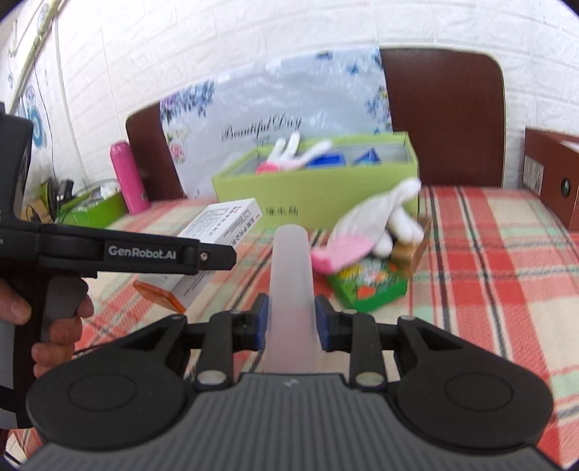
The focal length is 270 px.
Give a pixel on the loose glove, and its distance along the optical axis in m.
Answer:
(376, 224), 0.243 m

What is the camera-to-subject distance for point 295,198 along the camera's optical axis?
1.115ft

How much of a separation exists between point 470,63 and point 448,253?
311 mm

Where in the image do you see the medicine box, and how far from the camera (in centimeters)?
[220,232], 19.4 centimeters

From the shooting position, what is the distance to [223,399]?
0.161ft

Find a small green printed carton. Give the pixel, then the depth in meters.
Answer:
(373, 286), 0.228 meters

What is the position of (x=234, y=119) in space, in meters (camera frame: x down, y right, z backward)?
(-0.224, -0.109, -0.476)

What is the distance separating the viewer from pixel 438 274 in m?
0.24

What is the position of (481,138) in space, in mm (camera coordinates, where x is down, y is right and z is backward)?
(-160, 316, -341)

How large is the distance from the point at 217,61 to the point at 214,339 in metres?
0.55

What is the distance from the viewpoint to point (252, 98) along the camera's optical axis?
1.456 ft

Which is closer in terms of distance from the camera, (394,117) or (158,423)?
(158,423)

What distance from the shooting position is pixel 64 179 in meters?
0.86

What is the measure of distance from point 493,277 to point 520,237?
0.304 ft

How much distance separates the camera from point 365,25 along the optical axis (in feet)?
1.09

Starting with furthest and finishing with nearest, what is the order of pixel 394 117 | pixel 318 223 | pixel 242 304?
pixel 394 117 → pixel 318 223 → pixel 242 304

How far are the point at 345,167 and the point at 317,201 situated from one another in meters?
0.06

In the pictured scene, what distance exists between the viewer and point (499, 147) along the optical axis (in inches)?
13.10

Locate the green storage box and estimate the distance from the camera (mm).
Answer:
(318, 192), 324 mm

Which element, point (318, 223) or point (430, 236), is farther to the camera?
point (318, 223)

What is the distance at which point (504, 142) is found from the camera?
1.065ft
